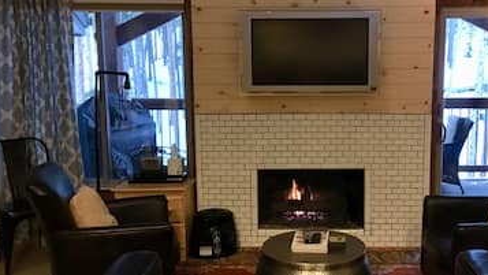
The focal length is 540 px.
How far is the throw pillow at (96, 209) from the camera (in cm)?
314.1
